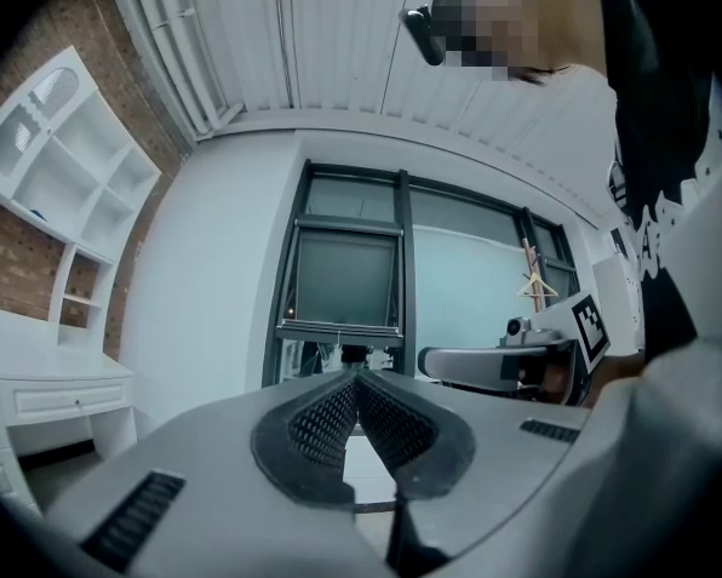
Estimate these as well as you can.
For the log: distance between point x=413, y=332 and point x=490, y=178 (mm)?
Around 1801 mm.

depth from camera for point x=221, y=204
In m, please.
Roughly 1.004 m.

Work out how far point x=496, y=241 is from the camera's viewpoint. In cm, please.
162.2 cm.

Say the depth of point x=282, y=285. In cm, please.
About 119.2 cm from the camera.

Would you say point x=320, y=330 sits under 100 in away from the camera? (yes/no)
yes

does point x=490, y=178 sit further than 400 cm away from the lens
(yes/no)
no

